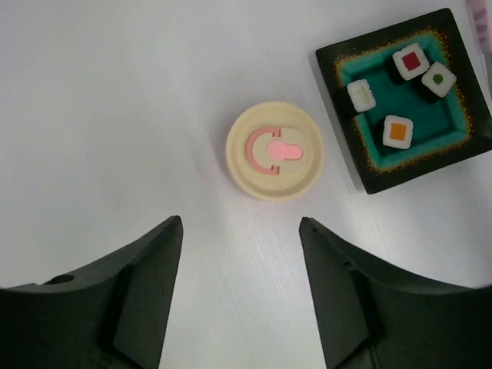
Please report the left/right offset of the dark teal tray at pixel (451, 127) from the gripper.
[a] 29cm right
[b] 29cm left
[a] 29cm right
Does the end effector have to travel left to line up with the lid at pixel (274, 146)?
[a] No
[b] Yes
[a] No
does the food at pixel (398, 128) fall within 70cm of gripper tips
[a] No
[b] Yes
[b] Yes
